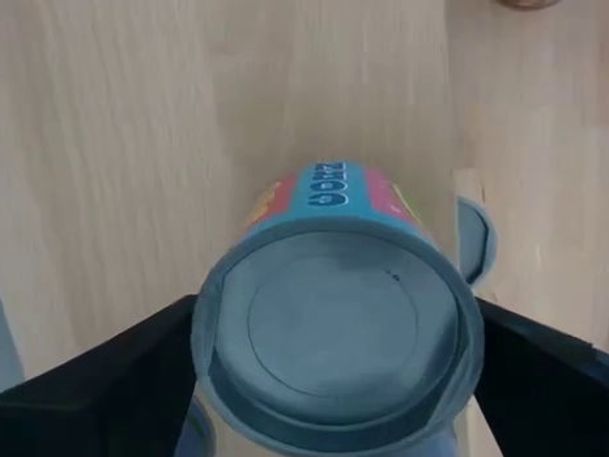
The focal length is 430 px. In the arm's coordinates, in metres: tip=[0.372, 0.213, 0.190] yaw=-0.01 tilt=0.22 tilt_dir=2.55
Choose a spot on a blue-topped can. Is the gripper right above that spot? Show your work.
Blue-topped can: at (333, 325)
Where the gripper would land: (331, 310)
Gap right in the picture ~ 0.002 m
Gap up in the picture ~ 0.003 m
Picture right, in the arm's axes = (cos(yaw), sin(yaw)) = (cos(-0.01), sin(-0.01)) = (1.000, -0.010)
Picture up, in the arm's axes = (-sin(yaw), cos(yaw)) = (0.010, 1.000)
Move = gap right * picture right + gap up * picture up = 0.002 * (1.000, -0.010) + 0.003 * (0.010, 1.000) = (0.002, 0.003) m
New position = tip + move = (0.372, 0.213) + (0.002, 0.003) = (0.374, 0.216) m
Distance to move = sqrt(0.002**2 + 0.003**2) = 0.004 m
Lined up (within 0.02 m)? 0.004 < 0.02, so yes
